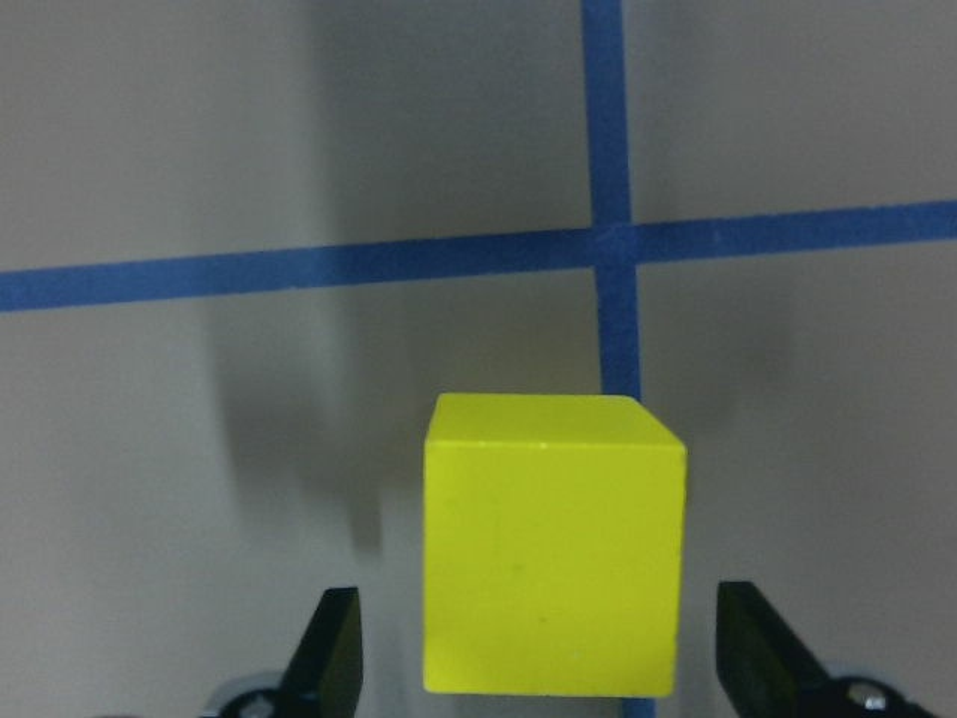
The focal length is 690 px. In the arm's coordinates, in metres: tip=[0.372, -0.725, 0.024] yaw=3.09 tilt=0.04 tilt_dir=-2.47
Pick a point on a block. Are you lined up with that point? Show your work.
Block: at (557, 492)
Spot straight below the gripper: (536, 610)
Offset right in the image: about 0.002 m
Offset up in the image: about 0.035 m
Image right, in the arm's axes = (cos(yaw), sin(yaw)) = (cos(3.09), sin(3.09)) = (-0.999, 0.052)
Image up, in the arm's axes = (-sin(yaw), cos(yaw)) = (-0.052, -0.999)
Move = offset right * image right + offset up * image up = 0.002 * (-0.999, 0.052) + 0.035 * (-0.052, -0.999) = (-0.004, -0.035) m
New position = tip + move = (0.372, -0.725) + (-0.004, -0.035) = (0.368, -0.760) m
Length of the move = sqrt((-0.004)^2 + (-0.035)^2) = 0.035 m
Lined up (within 0.02 m)? 0.035 >= 0.02, so no
